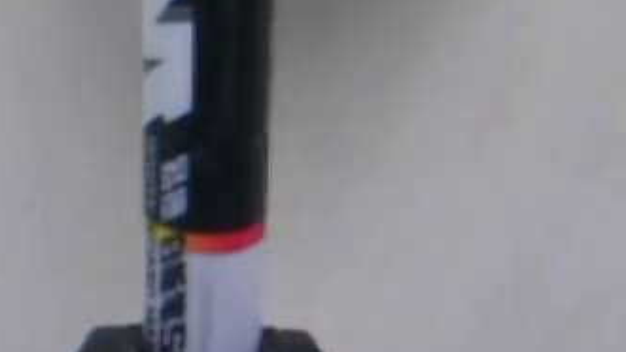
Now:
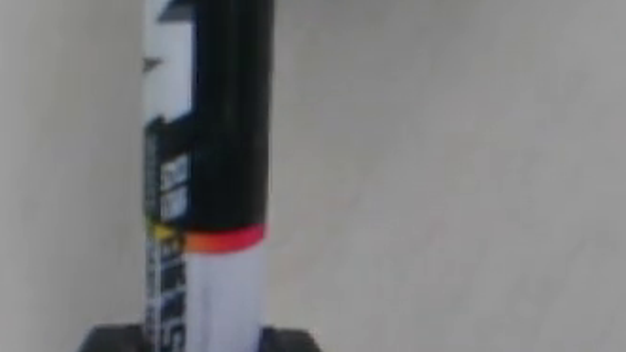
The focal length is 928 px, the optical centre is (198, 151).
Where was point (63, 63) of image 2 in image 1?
out of view
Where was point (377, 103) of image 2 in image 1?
hidden
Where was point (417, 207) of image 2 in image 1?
hidden
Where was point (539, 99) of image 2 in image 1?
[298, 158]
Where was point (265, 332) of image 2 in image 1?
on the gripper
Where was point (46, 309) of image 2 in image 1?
out of view
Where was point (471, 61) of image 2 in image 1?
hidden
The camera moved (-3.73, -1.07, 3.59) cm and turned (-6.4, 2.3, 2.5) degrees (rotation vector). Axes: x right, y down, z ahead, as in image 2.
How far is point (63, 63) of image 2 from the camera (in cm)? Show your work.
Same point in image 1: out of view, so can't triangulate
Estimated depth ≈ 14.8 cm
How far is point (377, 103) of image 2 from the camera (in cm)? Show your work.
Same point in image 1: hidden, so can't triangulate
Estimated depth ≈ 13.7 cm
